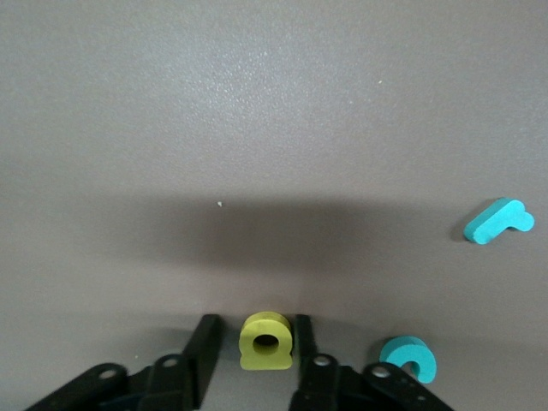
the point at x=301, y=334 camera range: 14.1 centimeters
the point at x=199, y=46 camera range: 13.5 centimeters
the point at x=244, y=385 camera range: 15.9 centimeters
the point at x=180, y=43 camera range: 13.4 centimeters
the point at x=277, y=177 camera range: 14.4 centimeters
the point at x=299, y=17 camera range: 13.4 centimeters
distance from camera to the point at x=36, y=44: 13.3 centimeters
